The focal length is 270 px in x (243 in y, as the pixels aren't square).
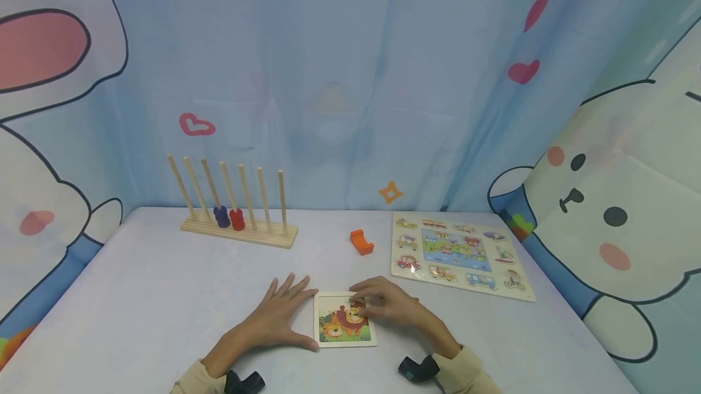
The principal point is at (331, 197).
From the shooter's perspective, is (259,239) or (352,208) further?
(352,208)

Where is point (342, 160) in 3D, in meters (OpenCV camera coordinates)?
(0.026, -0.097, 0.639)

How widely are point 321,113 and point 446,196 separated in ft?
1.439

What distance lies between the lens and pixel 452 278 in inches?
22.94

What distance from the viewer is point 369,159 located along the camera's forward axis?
640 mm

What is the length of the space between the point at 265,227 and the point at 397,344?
1.304 ft

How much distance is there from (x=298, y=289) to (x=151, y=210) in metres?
0.453

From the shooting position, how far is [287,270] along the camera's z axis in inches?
22.93

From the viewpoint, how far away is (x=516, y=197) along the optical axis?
0.751m

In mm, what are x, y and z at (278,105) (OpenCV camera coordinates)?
(-108, -206, 543)

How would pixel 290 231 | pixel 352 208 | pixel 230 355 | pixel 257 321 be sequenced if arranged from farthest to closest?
pixel 352 208, pixel 290 231, pixel 257 321, pixel 230 355

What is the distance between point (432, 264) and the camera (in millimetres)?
612

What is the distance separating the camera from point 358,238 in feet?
2.126

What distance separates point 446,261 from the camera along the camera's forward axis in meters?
0.622

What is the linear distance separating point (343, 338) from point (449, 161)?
0.490 metres

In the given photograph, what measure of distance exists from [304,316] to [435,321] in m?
0.230

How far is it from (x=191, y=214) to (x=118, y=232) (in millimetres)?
158

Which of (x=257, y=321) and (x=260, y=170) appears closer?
(x=257, y=321)

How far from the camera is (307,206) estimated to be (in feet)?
2.430

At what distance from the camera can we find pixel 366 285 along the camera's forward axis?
0.527 meters

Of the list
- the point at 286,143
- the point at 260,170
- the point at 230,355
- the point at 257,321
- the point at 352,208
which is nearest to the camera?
the point at 230,355

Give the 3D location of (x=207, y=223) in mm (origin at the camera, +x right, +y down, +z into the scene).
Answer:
(-306, 72, 661)

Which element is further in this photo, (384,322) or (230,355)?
(384,322)
